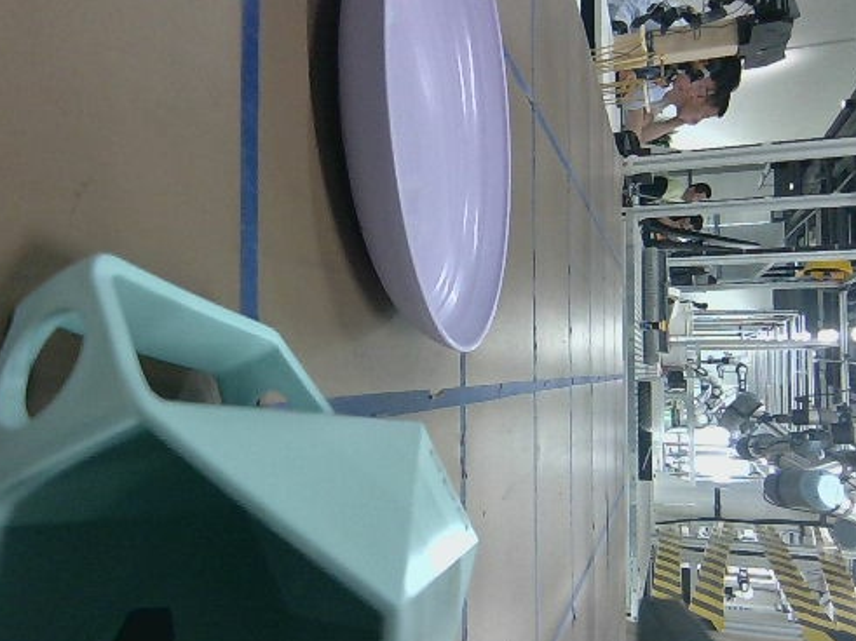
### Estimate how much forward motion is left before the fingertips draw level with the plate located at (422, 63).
9.1 in

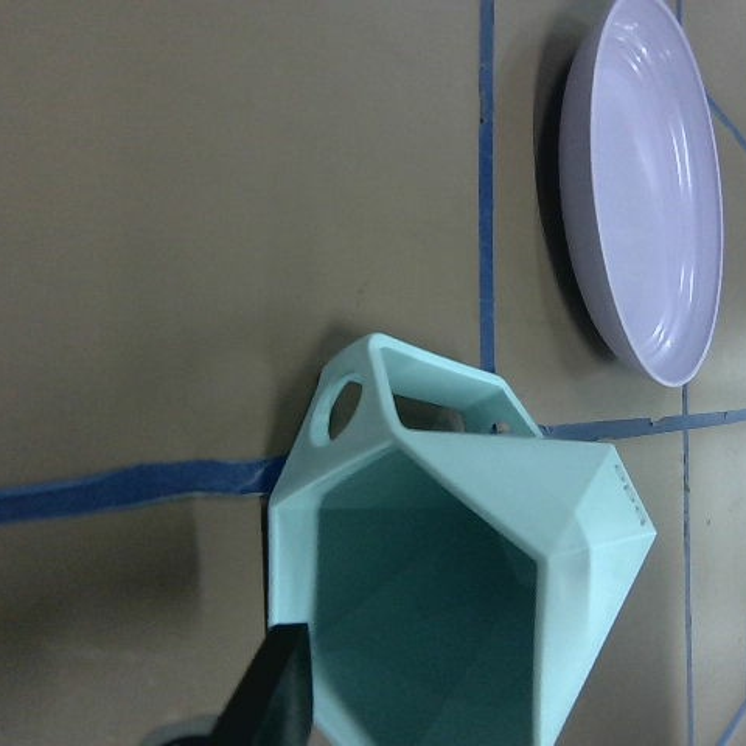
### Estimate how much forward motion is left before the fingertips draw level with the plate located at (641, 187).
10.3 in

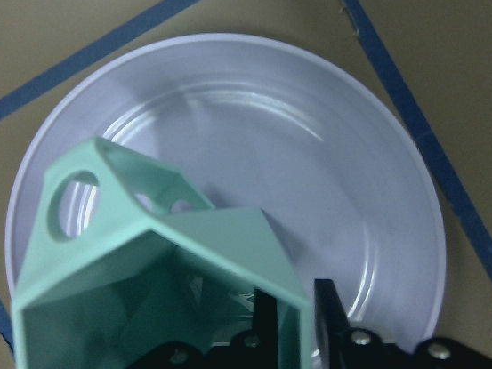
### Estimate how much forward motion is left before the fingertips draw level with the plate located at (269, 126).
1.8 in

